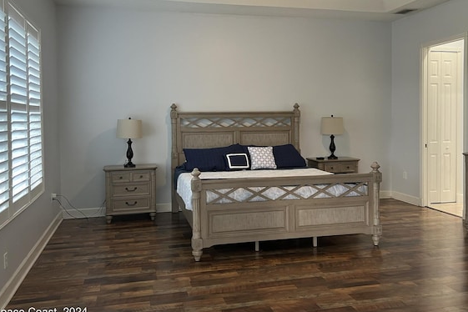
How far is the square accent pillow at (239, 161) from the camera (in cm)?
569.5
